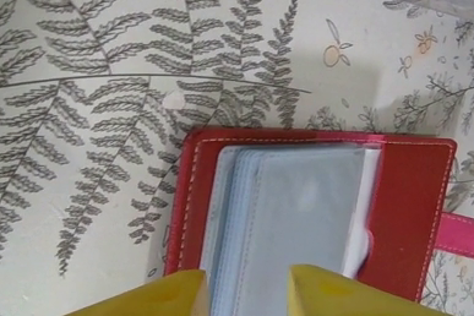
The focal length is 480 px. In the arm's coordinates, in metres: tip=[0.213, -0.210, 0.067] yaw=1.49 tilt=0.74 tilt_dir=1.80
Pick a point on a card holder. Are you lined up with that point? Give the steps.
Card holder: at (419, 213)
Going straight down, the gripper lands at: (121, 206)
Offset right in the picture ~ 0.145 m
Offset up in the picture ~ -0.046 m
Picture right, in the arm's axes = (cos(yaw), sin(yaw)) = (cos(1.49), sin(1.49)) = (0.081, 0.997)
Picture up, in the arm's axes = (-sin(yaw), cos(yaw)) = (-0.997, 0.081)
Move = offset right * picture right + offset up * picture up = 0.145 * (0.081, 0.997) + (-0.046) * (-0.997, 0.081) = (0.058, 0.141) m
New position = tip + move = (0.213, -0.210) + (0.058, 0.141) = (0.271, -0.069) m
Length of the move = sqrt(0.058**2 + 0.141**2) = 0.152 m
Lined up (within 0.02 m)? 0.152 >= 0.02, so no
